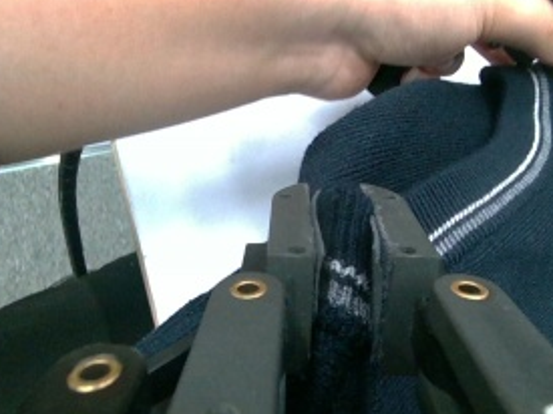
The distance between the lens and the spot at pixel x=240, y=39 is 154 mm.
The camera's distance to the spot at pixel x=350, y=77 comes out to 185 mm.
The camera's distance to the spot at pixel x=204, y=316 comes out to 66 mm.
